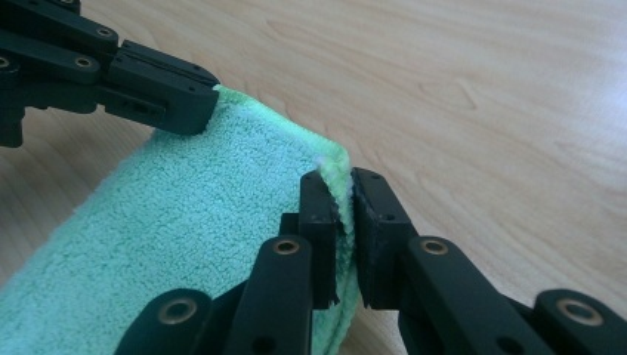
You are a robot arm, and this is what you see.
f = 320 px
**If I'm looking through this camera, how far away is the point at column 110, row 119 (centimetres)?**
20.3

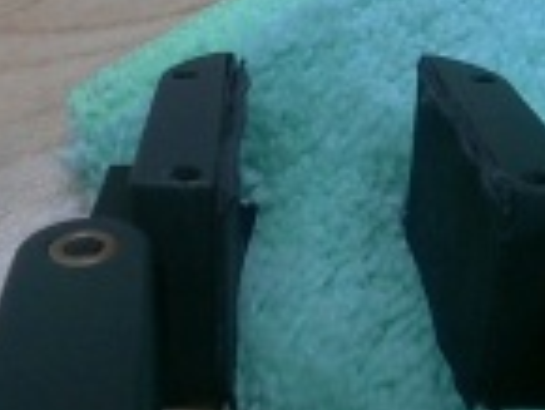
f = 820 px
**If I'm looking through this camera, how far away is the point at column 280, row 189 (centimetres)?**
10.2

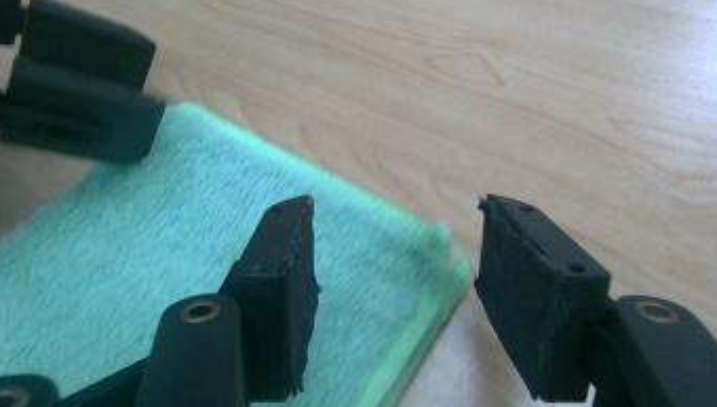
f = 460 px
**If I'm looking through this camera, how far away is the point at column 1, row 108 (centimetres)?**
12.3

